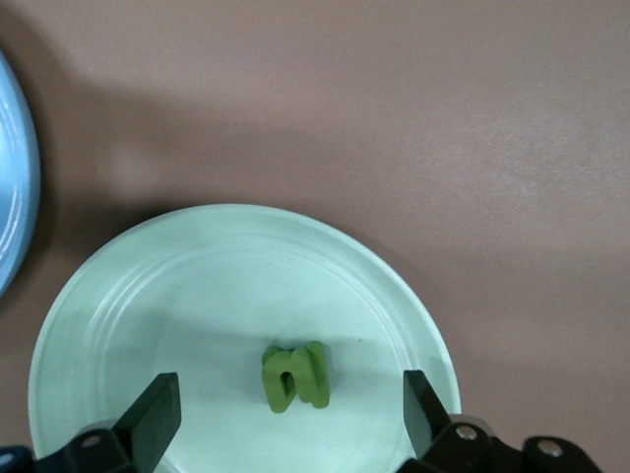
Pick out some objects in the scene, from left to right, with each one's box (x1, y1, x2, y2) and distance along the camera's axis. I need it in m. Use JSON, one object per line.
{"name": "blue plate", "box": [0, 53, 40, 295], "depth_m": 0.173}
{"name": "light green plate", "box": [30, 205, 460, 473], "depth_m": 0.187}
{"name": "green letter toy", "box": [262, 342, 330, 413], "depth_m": 0.181}

